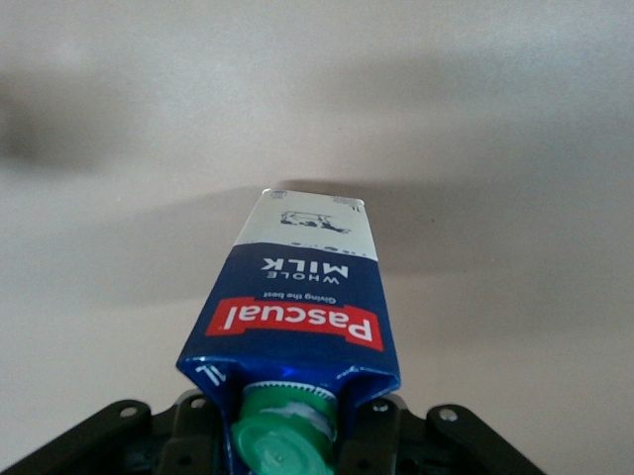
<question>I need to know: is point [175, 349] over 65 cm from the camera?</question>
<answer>No.</answer>
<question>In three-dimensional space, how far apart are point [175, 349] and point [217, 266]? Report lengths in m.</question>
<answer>~0.105 m.</answer>
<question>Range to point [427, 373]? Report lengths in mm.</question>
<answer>~389 mm.</answer>
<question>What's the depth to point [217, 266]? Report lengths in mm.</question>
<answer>~344 mm.</answer>
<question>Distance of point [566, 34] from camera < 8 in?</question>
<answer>No.</answer>
